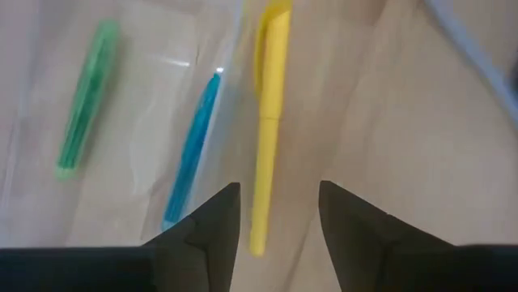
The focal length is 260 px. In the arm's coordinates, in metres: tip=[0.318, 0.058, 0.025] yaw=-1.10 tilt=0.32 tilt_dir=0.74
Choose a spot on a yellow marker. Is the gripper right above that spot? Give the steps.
Yellow marker: at (268, 122)
Going straight down, the gripper lands at: (281, 178)
Offset right in the picture ≈ -0.006 m
Offset up in the picture ≈ 0.030 m
Picture right, in the arm's axes = (cos(yaw), sin(yaw)) = (cos(-1.10), sin(-1.10)) = (0.454, -0.891)
Picture up, in the arm's axes = (-sin(yaw), cos(yaw)) = (0.891, 0.454)
Move = offset right × picture right + offset up × picture up = -0.006 × (0.454, -0.891) + 0.030 × (0.891, 0.454) = (0.024, 0.019) m
Goal = tip + move = (0.318, 0.058) + (0.024, 0.019) = (0.342, 0.077) m
Length of the move = √(0.024² + 0.019²) = 0.031 m
Lined up (within 0.02 m)? 0.031 ≥ 0.02, so no
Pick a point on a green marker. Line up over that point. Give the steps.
Green marker: at (83, 97)
Going straight down, the gripper lands at: (281, 178)
Offset right in the picture ≈ -0.108 m
Offset up in the picture ≈ 0.044 m
Picture right, in the arm's axes = (cos(yaw), sin(yaw)) = (cos(-1.10), sin(-1.10)) = (0.454, -0.891)
Picture up, in the arm's axes = (-sin(yaw), cos(yaw)) = (0.891, 0.454)
Move = offset right × picture right + offset up × picture up = -0.108 × (0.454, -0.891) + 0.044 × (0.891, 0.454) = (-0.010, 0.116) m
Goal = tip + move = (0.318, 0.058) + (-0.010, 0.116) = (0.308, 0.174) m
Length of the move = √((-0.010)² + 0.116²) = 0.116 m
Lined up before moving (within 0.02 m)? 0.116 ≥ 0.02, so no
